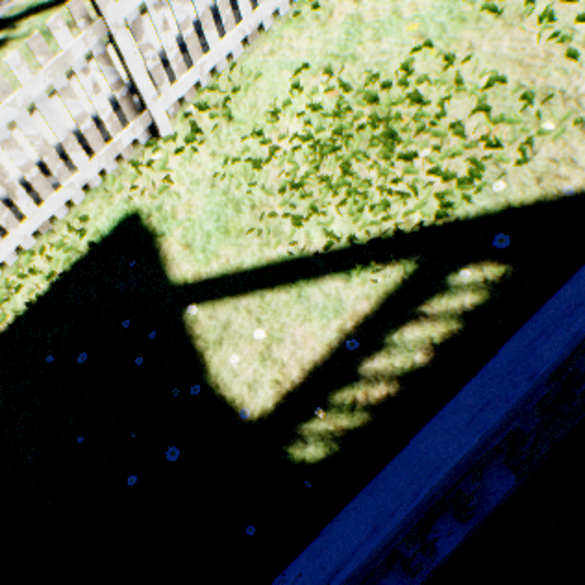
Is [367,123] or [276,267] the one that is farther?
[367,123]

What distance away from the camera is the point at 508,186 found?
4.31 meters

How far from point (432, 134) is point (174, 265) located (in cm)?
206

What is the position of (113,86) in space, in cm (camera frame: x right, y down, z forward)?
(-144, -160, 491)

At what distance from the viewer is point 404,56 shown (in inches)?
205

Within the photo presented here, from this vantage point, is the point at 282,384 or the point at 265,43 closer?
the point at 282,384

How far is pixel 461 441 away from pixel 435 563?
0.96m

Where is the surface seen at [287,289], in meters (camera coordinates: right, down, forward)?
(-0.05, 0.00, 4.20)

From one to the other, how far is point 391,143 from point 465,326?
1.61 m

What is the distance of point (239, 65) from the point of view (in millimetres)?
5745

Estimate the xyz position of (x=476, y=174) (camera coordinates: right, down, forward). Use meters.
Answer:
(1.19, -0.73, 4.37)

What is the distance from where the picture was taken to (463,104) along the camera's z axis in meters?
4.82

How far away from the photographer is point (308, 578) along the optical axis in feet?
3.80

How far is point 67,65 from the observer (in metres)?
4.51

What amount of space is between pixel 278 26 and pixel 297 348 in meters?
3.37

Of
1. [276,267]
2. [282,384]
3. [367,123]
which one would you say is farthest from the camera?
[367,123]

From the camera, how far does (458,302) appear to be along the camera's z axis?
3.87 metres

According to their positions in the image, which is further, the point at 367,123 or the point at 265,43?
the point at 265,43

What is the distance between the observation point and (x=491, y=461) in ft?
7.25

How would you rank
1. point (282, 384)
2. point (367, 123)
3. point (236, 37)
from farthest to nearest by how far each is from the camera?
point (236, 37) → point (367, 123) → point (282, 384)

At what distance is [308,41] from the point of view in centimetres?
569

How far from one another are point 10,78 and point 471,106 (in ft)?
15.3

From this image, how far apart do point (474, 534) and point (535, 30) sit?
416 centimetres
